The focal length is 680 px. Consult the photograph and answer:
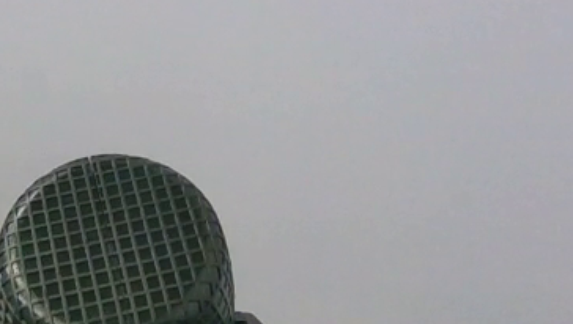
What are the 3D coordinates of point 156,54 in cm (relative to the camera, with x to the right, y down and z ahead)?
(-9.3, -7.7, 49.0)

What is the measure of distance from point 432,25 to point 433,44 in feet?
0.043

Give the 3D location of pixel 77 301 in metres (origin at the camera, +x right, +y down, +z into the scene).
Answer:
(-0.033, 0.022, 0.103)

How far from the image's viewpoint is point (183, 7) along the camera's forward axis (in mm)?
472

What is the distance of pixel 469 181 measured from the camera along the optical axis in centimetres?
53.9

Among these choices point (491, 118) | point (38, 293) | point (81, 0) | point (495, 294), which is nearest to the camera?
point (38, 293)

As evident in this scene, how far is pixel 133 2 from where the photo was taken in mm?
471

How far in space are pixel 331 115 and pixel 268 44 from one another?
0.070 meters

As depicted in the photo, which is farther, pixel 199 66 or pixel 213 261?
pixel 199 66

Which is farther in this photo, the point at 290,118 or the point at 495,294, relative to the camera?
the point at 495,294

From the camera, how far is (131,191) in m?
0.115

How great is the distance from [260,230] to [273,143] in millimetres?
84

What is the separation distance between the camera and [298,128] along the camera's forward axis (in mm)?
518

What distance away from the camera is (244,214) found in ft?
1.850

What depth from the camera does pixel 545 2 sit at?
468 mm

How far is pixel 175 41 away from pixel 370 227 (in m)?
0.214

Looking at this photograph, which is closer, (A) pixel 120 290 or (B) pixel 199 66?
(A) pixel 120 290

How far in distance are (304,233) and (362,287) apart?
0.076 m

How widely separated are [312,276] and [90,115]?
23.3 cm

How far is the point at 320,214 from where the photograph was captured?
56.1cm

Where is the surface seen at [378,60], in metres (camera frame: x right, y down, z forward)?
(0.058, -0.067, 0.490)

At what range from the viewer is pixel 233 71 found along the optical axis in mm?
496

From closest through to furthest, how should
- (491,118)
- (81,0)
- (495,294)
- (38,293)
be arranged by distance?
(38,293), (81,0), (491,118), (495,294)
